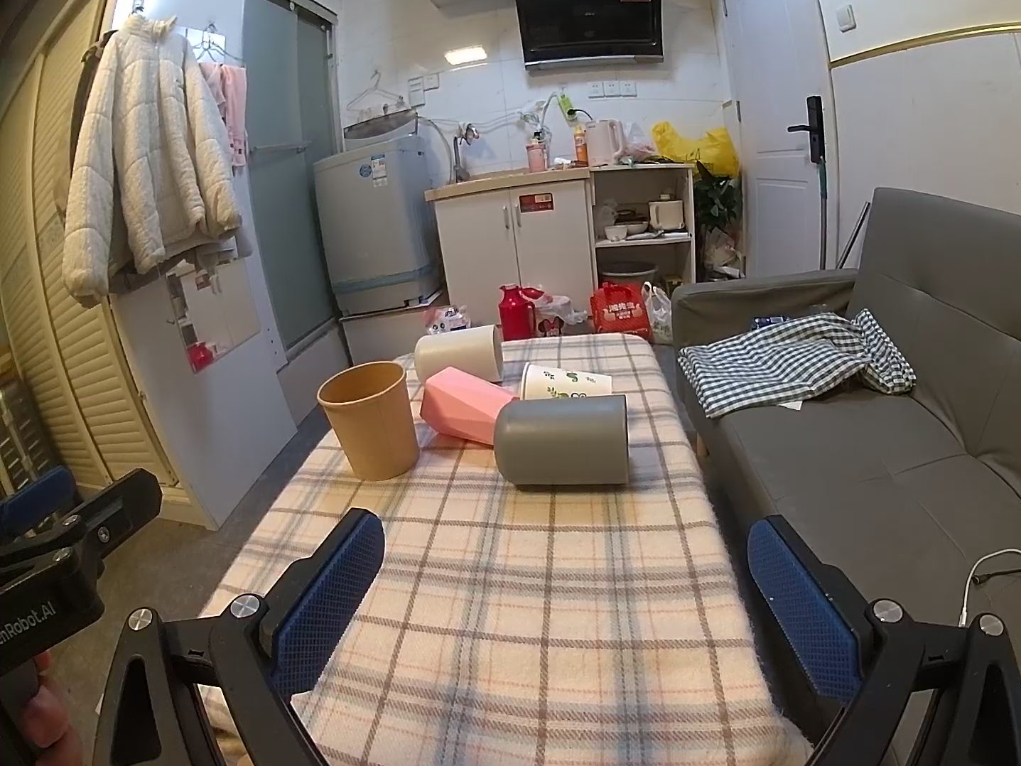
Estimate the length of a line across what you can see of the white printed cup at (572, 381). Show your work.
Physical span ≈ 8.3 cm
Endpoints: (521, 381), (612, 381)
Span in the image = 612 - 521 = 91 px
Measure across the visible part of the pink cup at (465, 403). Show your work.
Physical span ≈ 6.4 cm
Endpoints: (452, 437), (476, 377)
Span in the image = √((476 - 452)² + (437 - 377)²) = 65 px
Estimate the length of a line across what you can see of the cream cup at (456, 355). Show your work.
Physical span ≈ 11.0 cm
Endpoints: (413, 357), (503, 353)
Span in the image = √((503 - 413)² + (357 - 353)²) = 90 px
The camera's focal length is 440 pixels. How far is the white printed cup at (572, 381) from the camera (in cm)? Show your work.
Depth = focal length · physical span / span in the image = 440 · 8.3 / 91 = 40.1 cm
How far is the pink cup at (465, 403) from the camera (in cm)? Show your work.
Depth = focal length · physical span / span in the image = 440 · 6.4 / 65 = 43.3 cm
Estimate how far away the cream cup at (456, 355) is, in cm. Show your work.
Depth = focal length · physical span / span in the image = 440 · 11.0 / 90 = 53.8 cm
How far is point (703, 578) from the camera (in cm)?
25.1
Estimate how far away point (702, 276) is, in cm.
216.7
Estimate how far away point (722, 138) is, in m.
1.766
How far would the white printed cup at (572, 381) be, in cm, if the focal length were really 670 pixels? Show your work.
Depth = focal length · physical span / span in the image = 670 · 8.3 / 91 = 61.1 cm
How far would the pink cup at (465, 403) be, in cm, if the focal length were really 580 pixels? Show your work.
Depth = focal length · physical span / span in the image = 580 · 6.4 / 65 = 57.1 cm
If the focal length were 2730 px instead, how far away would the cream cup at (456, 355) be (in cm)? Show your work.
Depth = focal length · physical span / span in the image = 2730 · 11.0 / 90 = 333.7 cm
